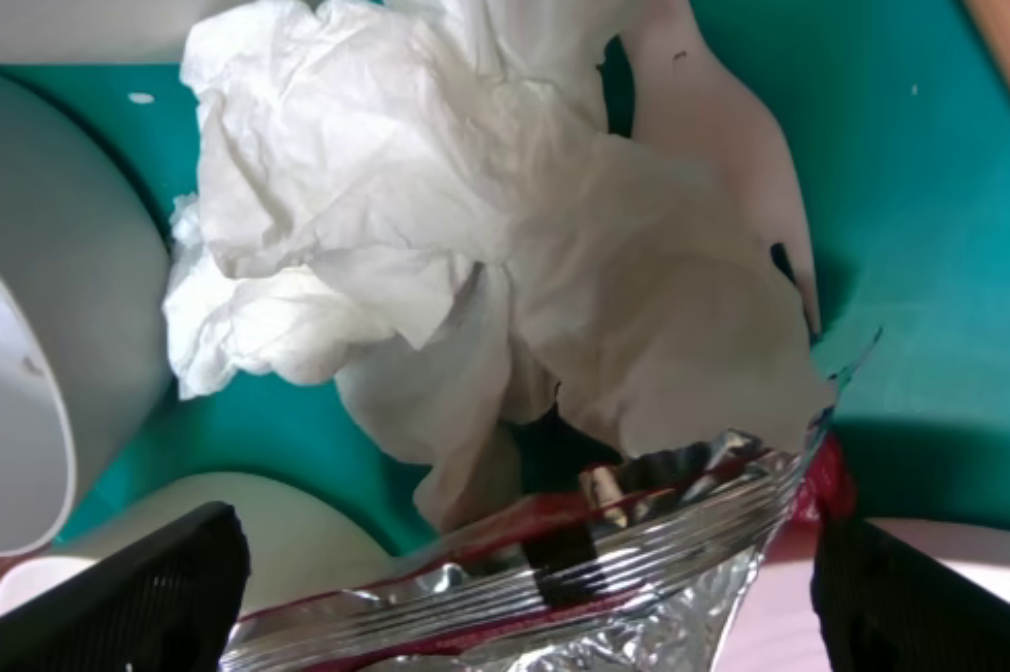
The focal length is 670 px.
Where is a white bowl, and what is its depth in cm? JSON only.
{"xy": [19, 258], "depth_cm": 11.7}
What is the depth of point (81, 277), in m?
0.129
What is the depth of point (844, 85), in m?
0.109
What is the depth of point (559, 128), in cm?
9.7
